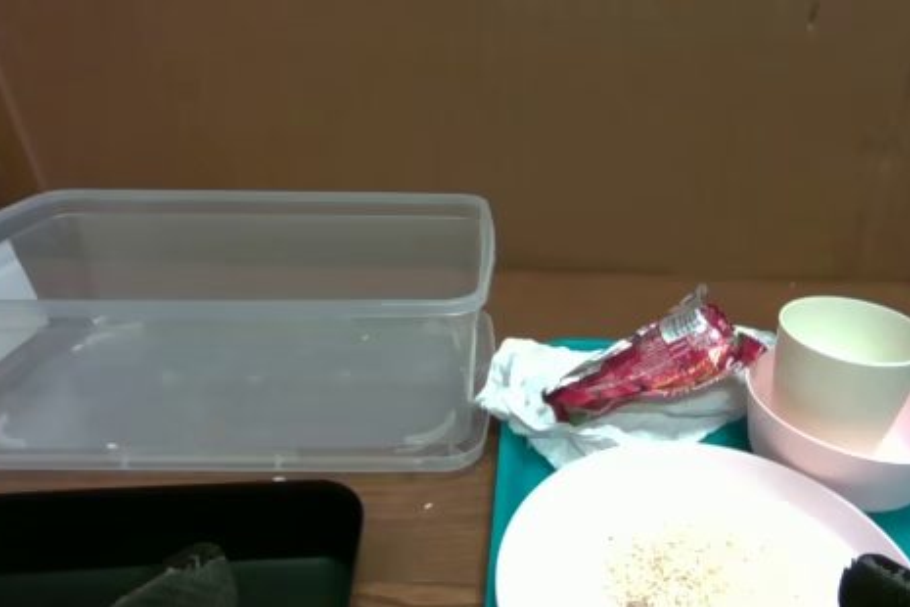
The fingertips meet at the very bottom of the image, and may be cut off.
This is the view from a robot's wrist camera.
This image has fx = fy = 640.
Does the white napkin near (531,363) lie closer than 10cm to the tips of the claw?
no
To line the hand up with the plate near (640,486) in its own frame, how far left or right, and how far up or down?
5.3cm right and 14.0cm down
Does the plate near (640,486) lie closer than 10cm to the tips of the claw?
no
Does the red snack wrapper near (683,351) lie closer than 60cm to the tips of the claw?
yes
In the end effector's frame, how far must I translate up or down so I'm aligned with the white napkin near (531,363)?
10.4cm down
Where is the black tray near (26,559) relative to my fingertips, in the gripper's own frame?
23.3cm left, 13.6cm down and 14.4cm forward
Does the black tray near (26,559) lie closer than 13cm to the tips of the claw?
no
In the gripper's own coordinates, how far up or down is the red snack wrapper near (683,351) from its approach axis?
8.4cm down
